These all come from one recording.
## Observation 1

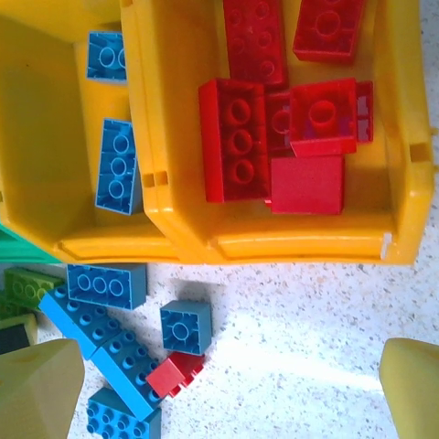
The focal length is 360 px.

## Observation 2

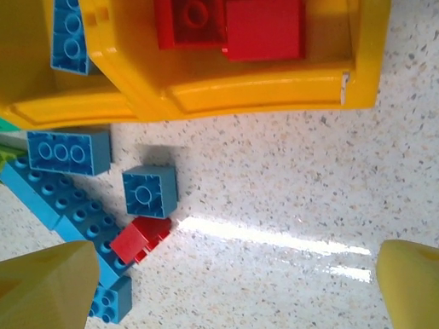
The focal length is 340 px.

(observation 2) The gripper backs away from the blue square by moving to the right.
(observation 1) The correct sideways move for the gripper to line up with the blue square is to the left.
